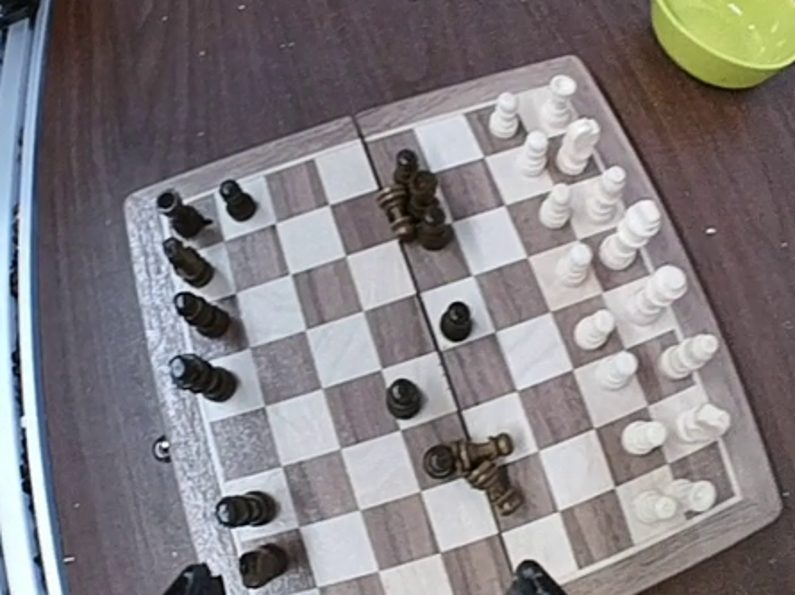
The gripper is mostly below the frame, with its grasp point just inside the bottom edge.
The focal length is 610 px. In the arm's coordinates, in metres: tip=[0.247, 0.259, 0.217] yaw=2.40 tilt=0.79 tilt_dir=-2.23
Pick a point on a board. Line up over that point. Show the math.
Board: pixel (404, 558)
Going straight down, the gripper lands at: (394, 533)
Gap right in the picture ≈ 0.004 m
Gap up in the picture ≈ -0.012 m
Picture right, in the arm's axes = (cos(yaw), sin(yaw)) = (cos(2.40), sin(2.40)) = (-0.737, 0.675)
Picture up, in the arm's axes = (-sin(yaw), cos(yaw)) = (-0.675, -0.737)
Move = gap right × picture right + gap up × picture up = 0.004 × (-0.737, 0.675) + (-0.012) × (-0.675, -0.737) = (0.005, 0.012) m
Goal = tip + move = (0.247, 0.259) + (0.005, 0.012) = (0.252, 0.271) m
Distance to move = √(0.005² + 0.012²) = 0.013 m
Lined up already (within 0.02 m)? 0.013 < 0.02, so yes
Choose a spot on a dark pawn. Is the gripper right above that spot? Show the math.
Dark pawn: pixel (238, 202)
Going straight down, the gripper lands at: (394, 533)
Gap right in the picture ≈ -0.075 m
Gap up in the picture ≈ 0.165 m
Picture right, in the arm's axes = (cos(yaw), sin(yaw)) = (cos(2.40), sin(2.40)) = (-0.737, 0.675)
Picture up, in the arm's axes = (-sin(yaw), cos(yaw)) = (-0.675, -0.737)
Move = gap right × picture right + gap up × picture up = -0.075 × (-0.737, 0.675) + 0.165 × (-0.675, -0.737) = (-0.056, -0.172) m
Goal = tip + move = (0.247, 0.259) + (-0.056, -0.172) = (0.191, 0.087) m
Distance to move = √((-0.056)² + (-0.172)²) = 0.181 m
Lined up (within 0.02 m)? 0.181 ≥ 0.02, so no
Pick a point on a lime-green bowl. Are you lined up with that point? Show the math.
Lime-green bowl: pixel (729, 24)
Going straight down, the gripper lands at: (394, 533)
Gap right in the picture ≈ 0.254 m
Gap up in the picture ≈ 0.303 m
Picture right, in the arm's axes = (cos(yaw), sin(yaw)) = (cos(2.40), sin(2.40)) = (-0.737, 0.675)
Picture up, in the arm's axes = (-sin(yaw), cos(yaw)) = (-0.675, -0.737)
Move = gap right × picture right + gap up × picture up = 0.254 × (-0.737, 0.675) + 0.303 × (-0.675, -0.737) = (-0.392, -0.052) m
Goal = tip + move = (0.247, 0.259) + (-0.392, -0.052) = (-0.145, 0.207) m
Distance to move = √((-0.392)² + (-0.052)²) = 0.395 m
Lined up (within 0.02 m)? 0.395 ≥ 0.02, so no
